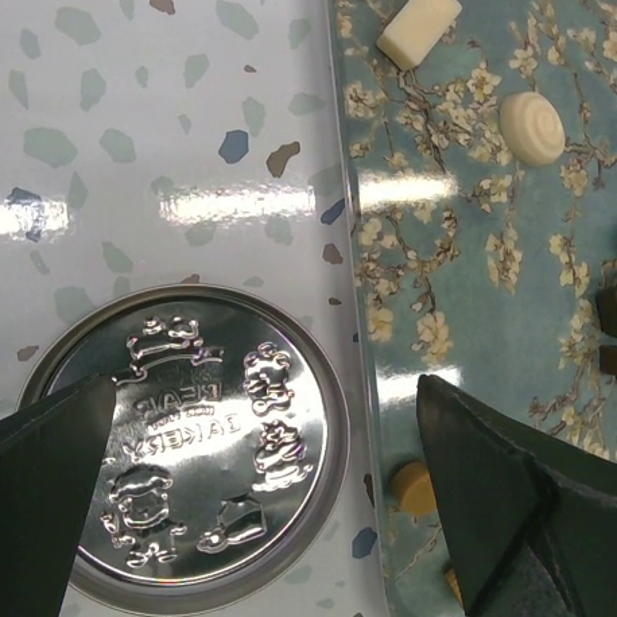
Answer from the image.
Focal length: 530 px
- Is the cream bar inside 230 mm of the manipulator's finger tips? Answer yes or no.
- Yes.
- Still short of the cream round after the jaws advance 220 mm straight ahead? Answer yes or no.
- No.
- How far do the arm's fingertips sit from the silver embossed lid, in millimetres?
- 98 mm.
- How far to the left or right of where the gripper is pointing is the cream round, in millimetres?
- 123 mm right.
